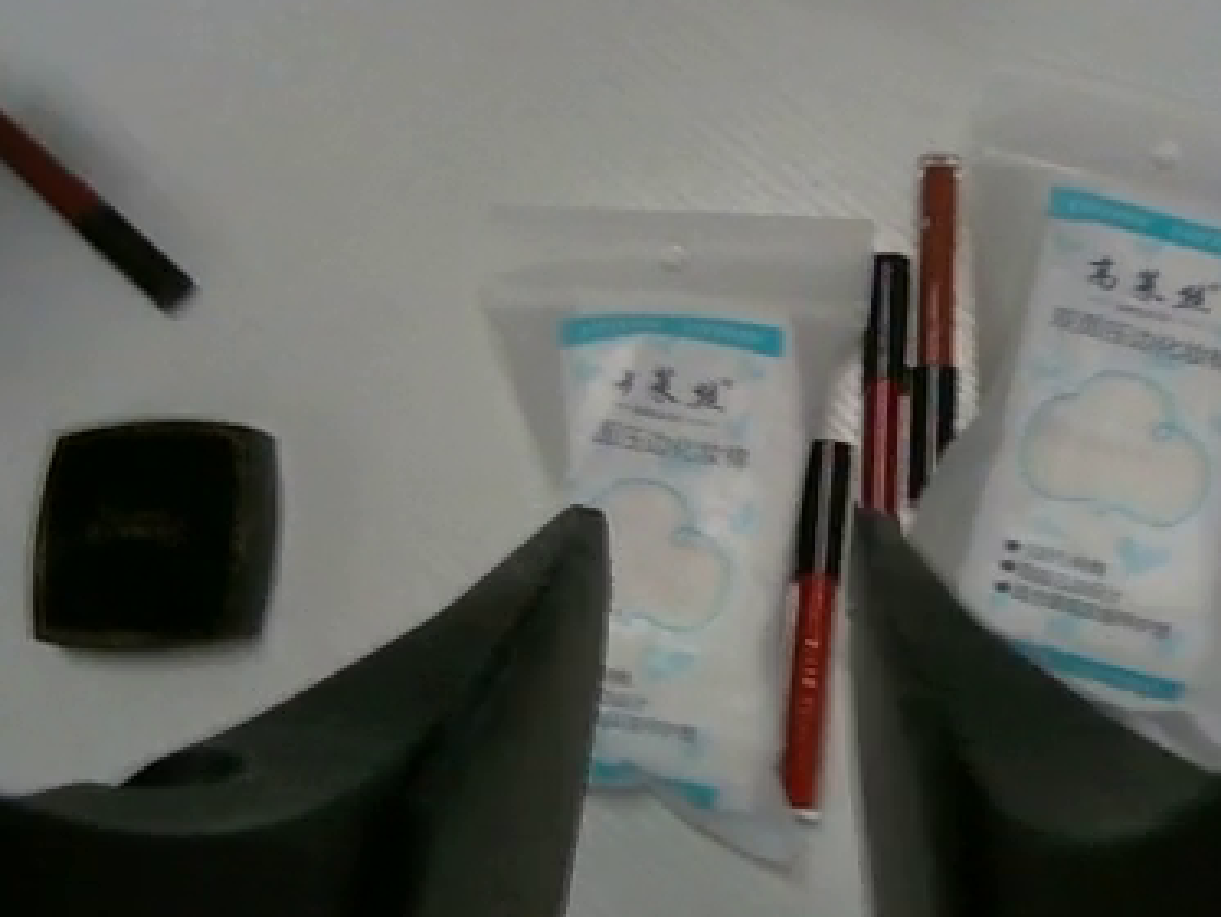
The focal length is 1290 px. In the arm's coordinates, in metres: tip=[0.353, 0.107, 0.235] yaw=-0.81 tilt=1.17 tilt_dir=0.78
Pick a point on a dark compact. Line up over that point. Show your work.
Dark compact: at (158, 522)
Where the gripper would land: (806, 667)
Gap right in the picture ≈ -0.186 m
Gap up in the picture ≈ 0.041 m
Picture right, in the arm's axes = (cos(yaw), sin(yaw)) = (cos(-0.81), sin(-0.81)) = (0.689, -0.724)
Picture up, in the arm's axes = (-sin(yaw), cos(yaw)) = (0.724, 0.689)
Move = gap right × picture right + gap up × picture up = -0.186 × (0.689, -0.724) + 0.041 × (0.724, 0.689) = (-0.098, 0.163) m
Goal = tip + move = (0.353, 0.107) + (-0.098, 0.163) = (0.255, 0.270) m
Length of the move = √((-0.098)² + 0.163²) = 0.190 m
Lined up before the move (within 0.02 m)? 0.190 ≥ 0.02, so no
